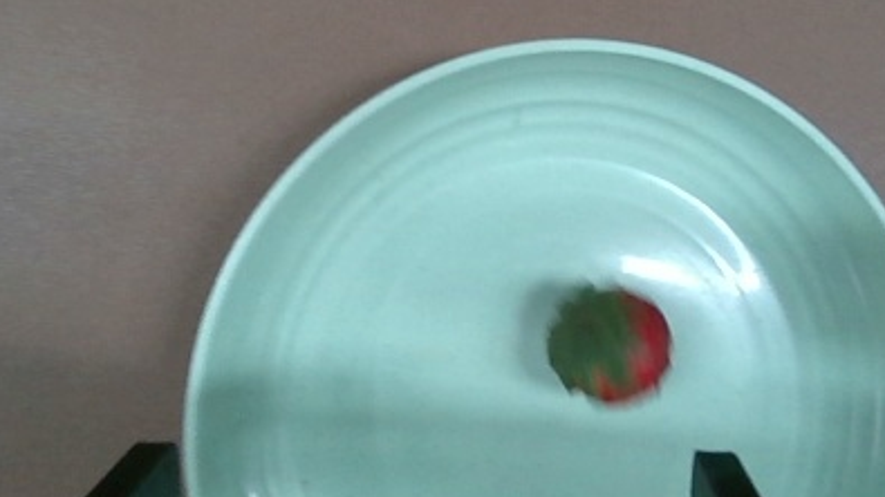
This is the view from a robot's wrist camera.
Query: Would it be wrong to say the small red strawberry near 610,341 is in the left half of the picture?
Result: yes
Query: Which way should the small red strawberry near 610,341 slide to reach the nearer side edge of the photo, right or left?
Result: right
